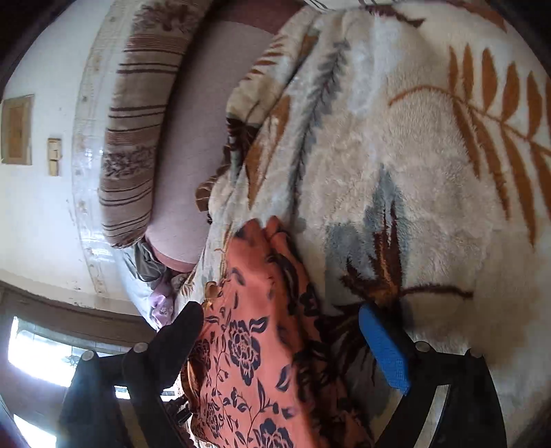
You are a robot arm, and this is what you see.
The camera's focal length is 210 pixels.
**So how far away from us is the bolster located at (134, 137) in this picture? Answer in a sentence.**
The camera is 28.3 cm from the bolster located at (134, 137).

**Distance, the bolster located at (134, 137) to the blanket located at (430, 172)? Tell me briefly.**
About 42.4 cm apart.

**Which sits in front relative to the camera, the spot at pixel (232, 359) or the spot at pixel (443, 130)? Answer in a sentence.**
Pretty sure it's the spot at pixel (443, 130).

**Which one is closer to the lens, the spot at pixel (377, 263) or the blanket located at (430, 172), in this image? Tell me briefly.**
The blanket located at (430, 172), it seems.

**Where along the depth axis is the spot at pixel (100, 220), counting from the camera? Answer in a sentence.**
The camera is 36.0 cm from the spot at pixel (100, 220).

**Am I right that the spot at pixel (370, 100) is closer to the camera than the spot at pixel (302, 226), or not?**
Yes.

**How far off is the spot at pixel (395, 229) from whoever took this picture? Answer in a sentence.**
The spot at pixel (395, 229) sits about 10.2 cm away.

